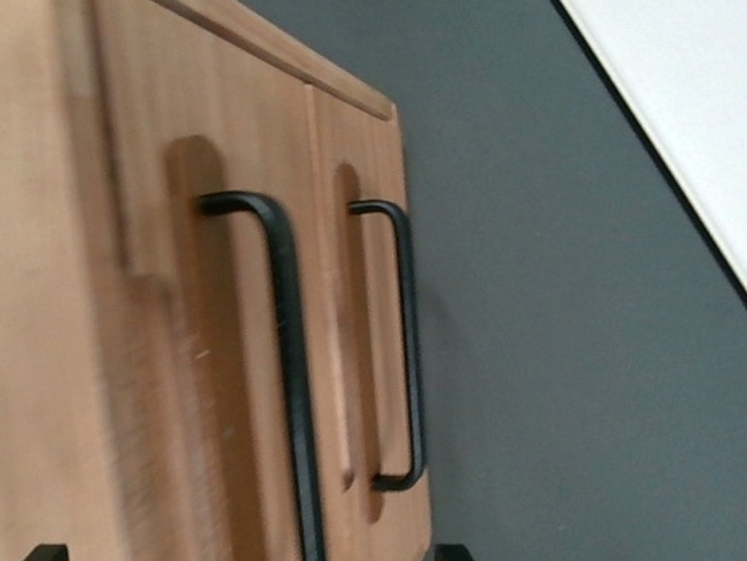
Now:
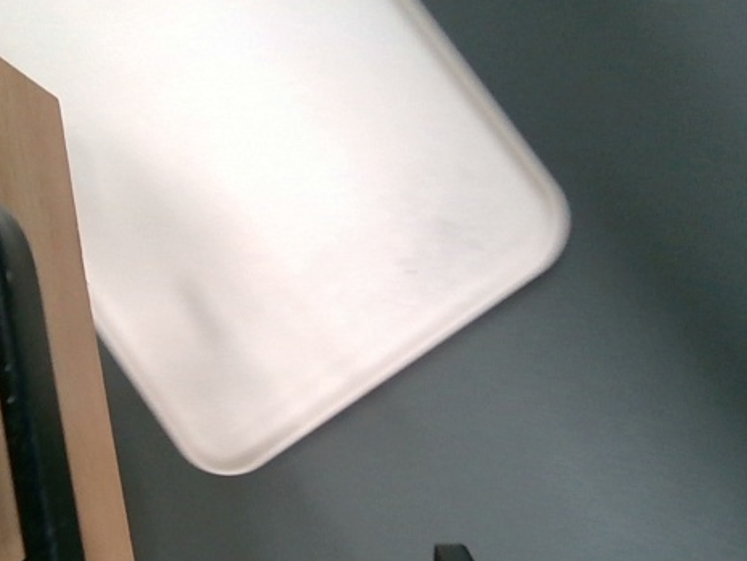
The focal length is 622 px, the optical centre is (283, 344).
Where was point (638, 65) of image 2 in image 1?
out of view
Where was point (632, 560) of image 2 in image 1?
out of view
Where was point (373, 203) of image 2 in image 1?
out of view
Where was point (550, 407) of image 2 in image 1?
out of view
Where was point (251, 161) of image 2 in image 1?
out of view
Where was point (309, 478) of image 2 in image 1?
out of view
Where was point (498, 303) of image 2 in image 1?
out of view
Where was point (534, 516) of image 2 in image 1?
out of view
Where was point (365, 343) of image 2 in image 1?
out of view
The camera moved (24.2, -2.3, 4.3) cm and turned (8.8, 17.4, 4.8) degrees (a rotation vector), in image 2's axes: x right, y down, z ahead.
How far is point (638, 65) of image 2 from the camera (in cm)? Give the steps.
Match in image 1: out of view, so can't triangulate
Estimated depth ≈ 34.3 cm
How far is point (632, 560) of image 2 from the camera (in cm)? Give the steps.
Match in image 1: out of view, so can't triangulate
Estimated depth ≈ 35.7 cm
